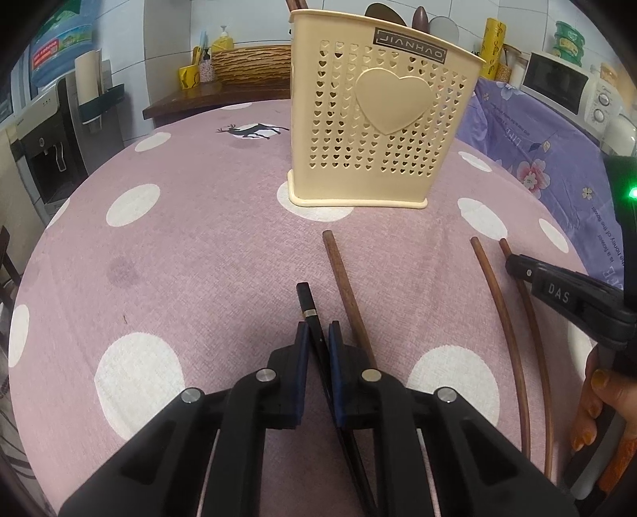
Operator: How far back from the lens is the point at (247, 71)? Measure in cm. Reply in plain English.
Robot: The point at (247, 71) has a depth from the camera of 52.9cm.
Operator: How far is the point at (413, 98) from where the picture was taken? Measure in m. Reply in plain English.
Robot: The point at (413, 98) has a depth from the camera of 0.128m.
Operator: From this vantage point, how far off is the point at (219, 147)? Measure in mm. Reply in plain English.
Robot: The camera sees the point at (219, 147) at a depth of 270mm.
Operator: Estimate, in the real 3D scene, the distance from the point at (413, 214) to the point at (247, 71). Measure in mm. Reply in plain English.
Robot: The estimated distance from the point at (247, 71) to the point at (413, 214) is 693mm.
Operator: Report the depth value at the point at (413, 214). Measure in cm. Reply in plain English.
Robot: Relative to the camera, the point at (413, 214) sits at a depth of 20.7cm.
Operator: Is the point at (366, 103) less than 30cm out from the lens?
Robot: Yes.
